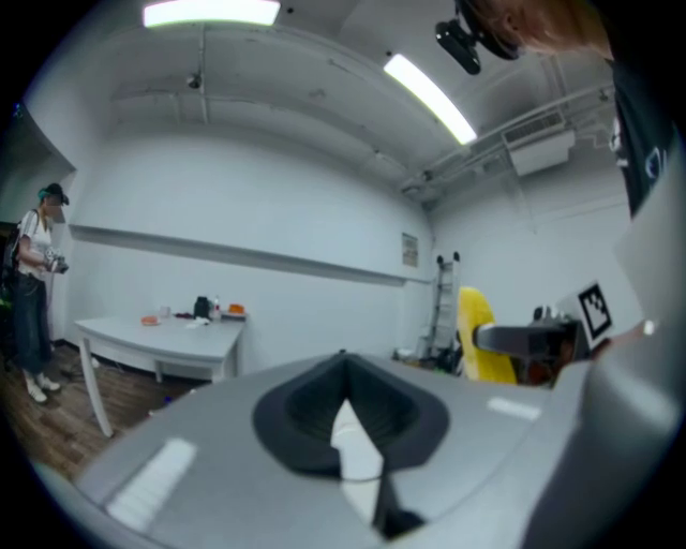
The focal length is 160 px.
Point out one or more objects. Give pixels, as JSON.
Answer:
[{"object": "corn cob", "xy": [473, 312]}]

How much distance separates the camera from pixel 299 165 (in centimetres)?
176.7

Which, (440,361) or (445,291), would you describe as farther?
(445,291)

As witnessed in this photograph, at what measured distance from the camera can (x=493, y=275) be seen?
6.270ft

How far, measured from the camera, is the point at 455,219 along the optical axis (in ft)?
8.261

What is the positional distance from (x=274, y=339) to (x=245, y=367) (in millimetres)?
431

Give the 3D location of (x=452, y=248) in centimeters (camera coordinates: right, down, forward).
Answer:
(192.3, -46.8, 254.9)

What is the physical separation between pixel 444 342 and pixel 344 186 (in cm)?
293.3

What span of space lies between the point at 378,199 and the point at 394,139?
3.010 ft

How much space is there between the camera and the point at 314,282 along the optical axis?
185.2 cm

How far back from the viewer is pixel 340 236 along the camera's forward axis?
1.959m

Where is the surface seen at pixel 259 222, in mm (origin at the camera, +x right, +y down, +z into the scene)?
(-876, -540, 1526)

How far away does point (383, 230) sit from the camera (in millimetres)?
2316

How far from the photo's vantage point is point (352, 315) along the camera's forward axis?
2.050m

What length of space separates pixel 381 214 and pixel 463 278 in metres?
1.719

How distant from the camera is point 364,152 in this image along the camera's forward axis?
1.954 meters

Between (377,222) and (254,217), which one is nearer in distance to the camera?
(254,217)

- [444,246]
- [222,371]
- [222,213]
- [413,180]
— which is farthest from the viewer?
[444,246]
